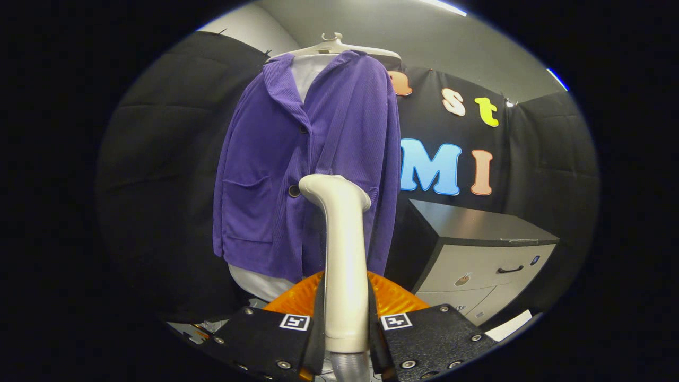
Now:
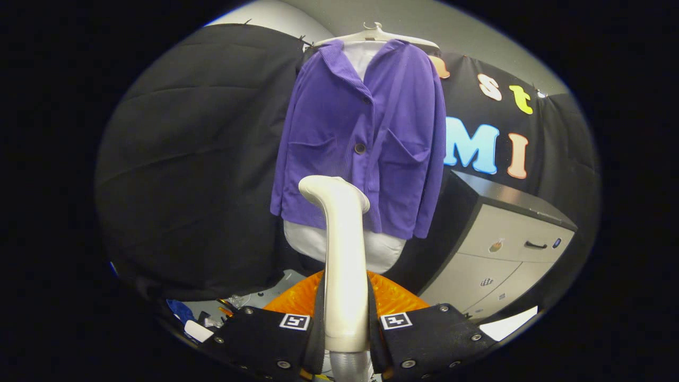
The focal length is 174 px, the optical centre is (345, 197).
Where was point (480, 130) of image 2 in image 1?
[441, 150]
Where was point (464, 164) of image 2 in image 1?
[425, 188]
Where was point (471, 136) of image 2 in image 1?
[431, 157]
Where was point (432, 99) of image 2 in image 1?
[383, 123]
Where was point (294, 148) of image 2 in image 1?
[228, 187]
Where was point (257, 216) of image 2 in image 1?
[210, 248]
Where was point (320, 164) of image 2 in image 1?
[255, 208]
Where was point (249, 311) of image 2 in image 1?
on the gripper
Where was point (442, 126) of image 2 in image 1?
[395, 155]
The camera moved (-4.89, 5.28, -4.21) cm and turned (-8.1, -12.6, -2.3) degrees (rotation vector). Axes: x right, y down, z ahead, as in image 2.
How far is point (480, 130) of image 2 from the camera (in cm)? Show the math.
Same point in image 1: (441, 150)
Lens distortion: too large to triangulate
Depth ≈ 65.8 cm
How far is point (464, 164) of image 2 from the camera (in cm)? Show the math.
Same point in image 1: (425, 188)
Lens distortion: too large to triangulate
Depth ≈ 75.4 cm
